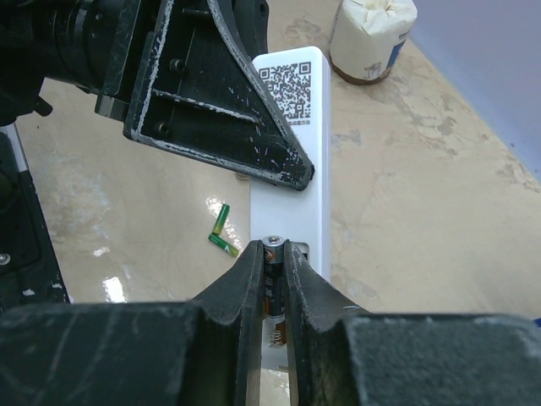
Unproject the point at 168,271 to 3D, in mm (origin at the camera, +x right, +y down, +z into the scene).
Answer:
(-135, 78, 411)

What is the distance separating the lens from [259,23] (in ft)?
0.62

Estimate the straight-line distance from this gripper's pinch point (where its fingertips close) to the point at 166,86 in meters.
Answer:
0.09

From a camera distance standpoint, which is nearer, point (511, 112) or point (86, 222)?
point (86, 222)

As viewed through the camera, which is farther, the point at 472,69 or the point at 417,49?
the point at 417,49

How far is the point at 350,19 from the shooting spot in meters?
0.50

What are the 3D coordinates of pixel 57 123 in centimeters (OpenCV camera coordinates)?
(-31.8, -12.2, 47.7)

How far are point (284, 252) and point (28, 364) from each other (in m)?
0.10

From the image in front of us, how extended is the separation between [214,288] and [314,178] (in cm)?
7.3

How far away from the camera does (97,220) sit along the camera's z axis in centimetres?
42.6

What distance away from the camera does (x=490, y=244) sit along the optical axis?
1.598 feet

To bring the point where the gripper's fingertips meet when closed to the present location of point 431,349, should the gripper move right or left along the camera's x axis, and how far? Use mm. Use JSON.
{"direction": "right", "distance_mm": 16}

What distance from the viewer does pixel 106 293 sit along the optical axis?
1.281 ft

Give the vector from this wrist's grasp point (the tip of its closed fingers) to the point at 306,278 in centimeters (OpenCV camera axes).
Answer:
(1.0, 0.3, -5.2)

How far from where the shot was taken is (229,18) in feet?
0.49

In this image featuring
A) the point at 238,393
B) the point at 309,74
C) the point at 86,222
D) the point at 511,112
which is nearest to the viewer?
the point at 238,393

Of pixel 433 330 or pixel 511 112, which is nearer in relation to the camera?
pixel 433 330

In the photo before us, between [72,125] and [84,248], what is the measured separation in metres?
0.19

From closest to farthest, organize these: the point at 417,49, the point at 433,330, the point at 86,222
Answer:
the point at 433,330
the point at 86,222
the point at 417,49

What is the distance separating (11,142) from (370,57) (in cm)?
54.1

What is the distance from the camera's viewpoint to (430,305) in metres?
0.44

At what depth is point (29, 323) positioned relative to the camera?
0.03m

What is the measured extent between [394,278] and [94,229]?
39.7cm

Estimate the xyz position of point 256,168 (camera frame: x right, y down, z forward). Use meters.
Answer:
(-0.009, -0.017, 0.146)

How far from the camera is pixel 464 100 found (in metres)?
0.61

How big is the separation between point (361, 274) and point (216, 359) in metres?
0.42

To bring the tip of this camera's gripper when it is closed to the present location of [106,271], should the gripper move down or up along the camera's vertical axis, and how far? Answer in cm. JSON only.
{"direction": "down", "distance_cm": 5.9}
